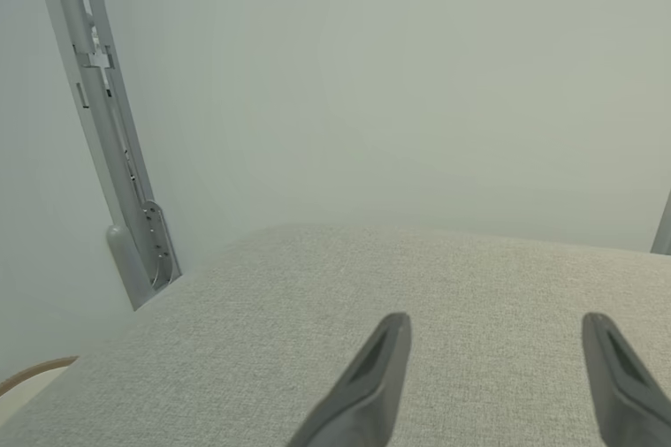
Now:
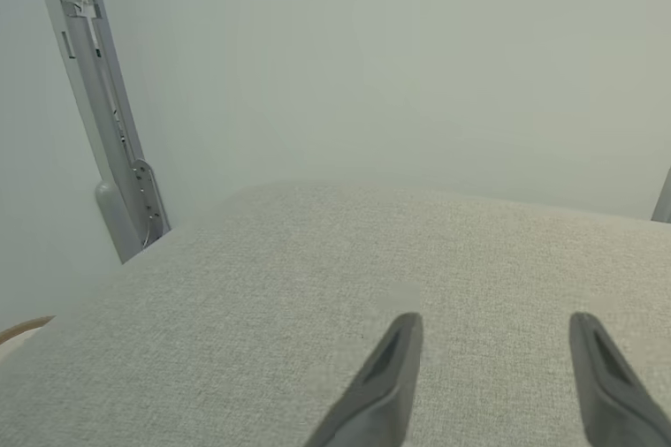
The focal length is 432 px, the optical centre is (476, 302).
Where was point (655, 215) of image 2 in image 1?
[654, 247]
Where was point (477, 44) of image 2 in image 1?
[476, 85]
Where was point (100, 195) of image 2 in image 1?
[111, 238]
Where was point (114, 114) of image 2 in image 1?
[126, 158]
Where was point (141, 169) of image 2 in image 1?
[150, 209]
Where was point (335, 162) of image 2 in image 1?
[340, 200]
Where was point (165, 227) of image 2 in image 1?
[175, 267]
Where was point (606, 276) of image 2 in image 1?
[606, 314]
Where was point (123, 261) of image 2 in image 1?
[134, 305]
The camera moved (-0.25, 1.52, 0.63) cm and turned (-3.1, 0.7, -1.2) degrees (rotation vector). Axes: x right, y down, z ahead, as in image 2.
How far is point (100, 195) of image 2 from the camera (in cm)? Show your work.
Same point in image 1: (111, 238)
Lens distortion: too large to triangulate
Depth ≈ 66.8 cm
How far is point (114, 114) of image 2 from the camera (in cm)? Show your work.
Same point in image 1: (126, 158)
Lens distortion: too large to triangulate
Depth ≈ 71.3 cm
